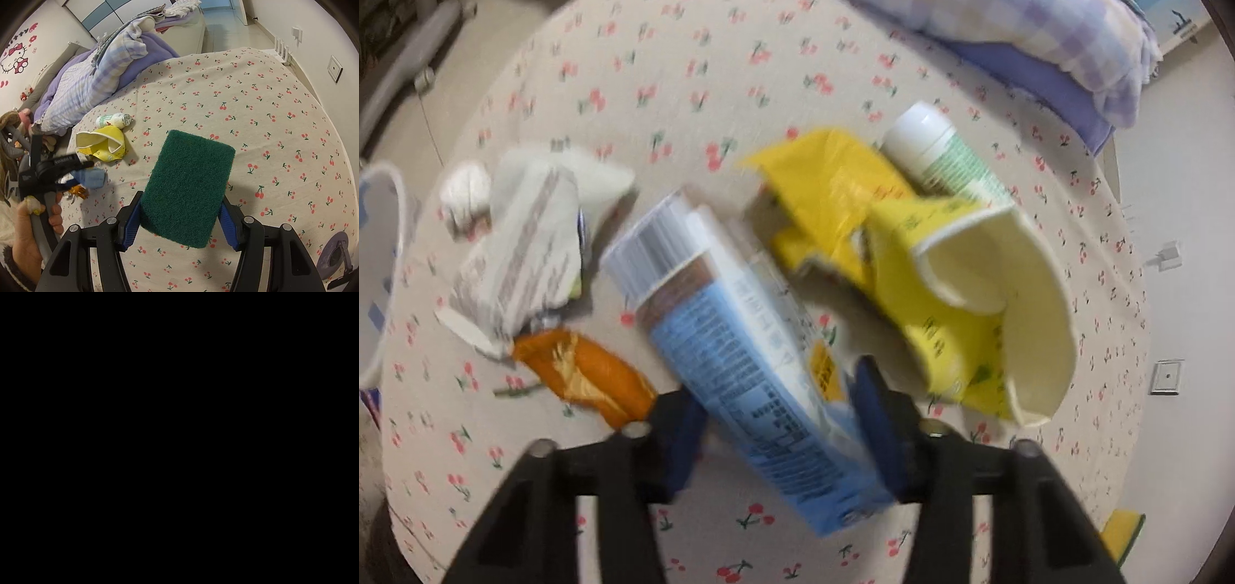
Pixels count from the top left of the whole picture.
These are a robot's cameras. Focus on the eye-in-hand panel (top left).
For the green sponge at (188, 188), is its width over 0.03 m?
yes
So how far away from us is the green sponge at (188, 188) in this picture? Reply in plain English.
The green sponge at (188, 188) lies at roughly 9.7 cm from the camera.
